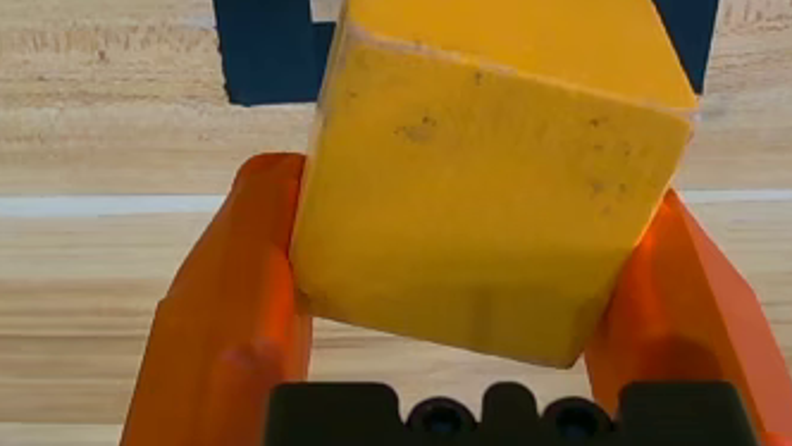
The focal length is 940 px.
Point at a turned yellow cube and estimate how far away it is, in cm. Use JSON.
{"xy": [506, 101], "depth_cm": 10.4}
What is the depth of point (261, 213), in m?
0.126
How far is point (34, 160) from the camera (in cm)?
21.9
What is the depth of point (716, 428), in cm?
7.9
